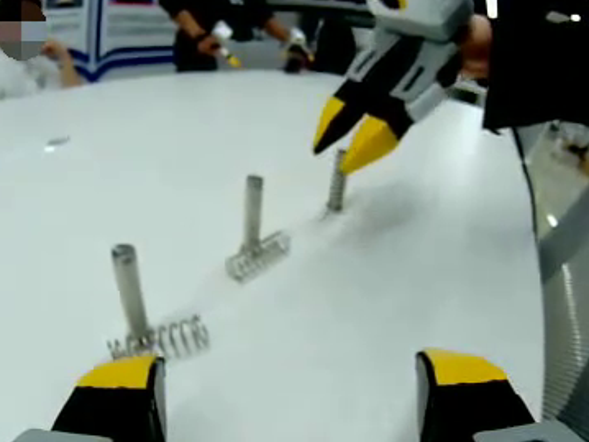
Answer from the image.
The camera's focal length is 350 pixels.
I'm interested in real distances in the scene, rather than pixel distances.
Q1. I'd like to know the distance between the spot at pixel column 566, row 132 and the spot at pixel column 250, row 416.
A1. ~482.6 cm

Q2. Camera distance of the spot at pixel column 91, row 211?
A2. ~26.8 cm

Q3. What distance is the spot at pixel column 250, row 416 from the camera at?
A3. ~13.9 cm

